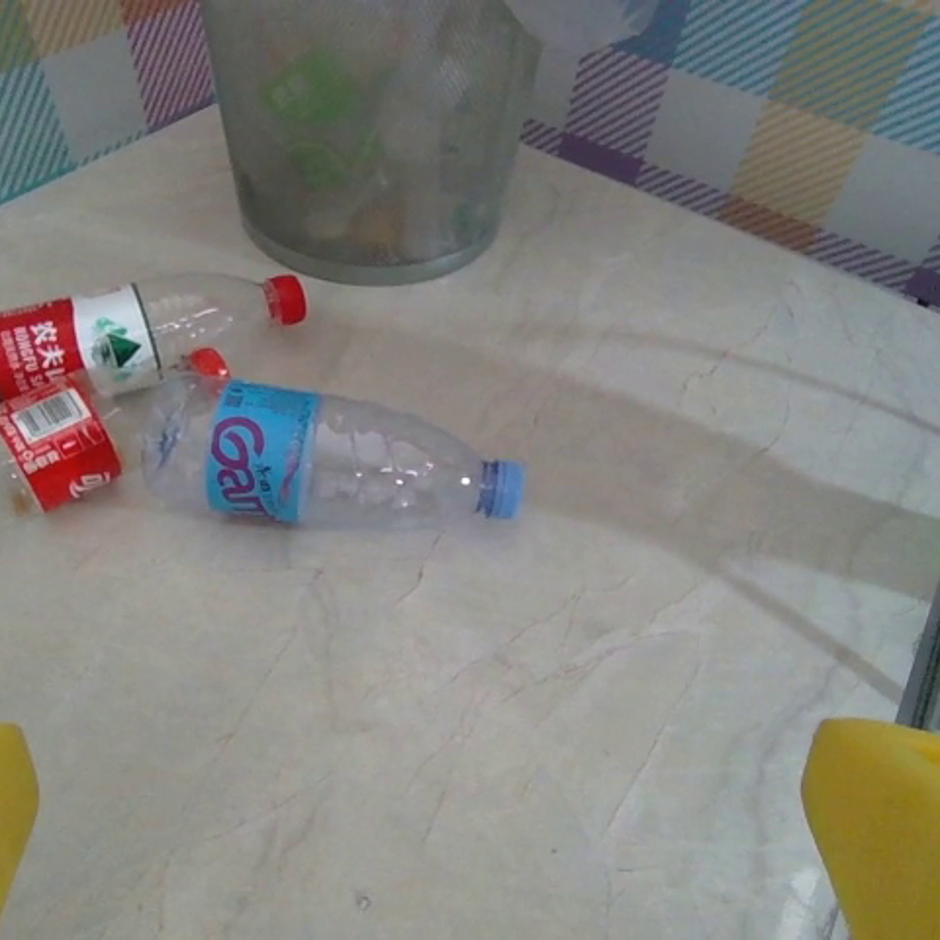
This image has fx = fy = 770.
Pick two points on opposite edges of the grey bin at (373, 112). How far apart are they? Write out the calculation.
True span ≈ 20.1 cm
Edge pixels: (228, 142), (516, 142)
Span in pixels = 516 − 228 = 288 px
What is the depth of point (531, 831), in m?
0.334
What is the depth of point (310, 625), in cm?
39.1
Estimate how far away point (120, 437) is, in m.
0.459
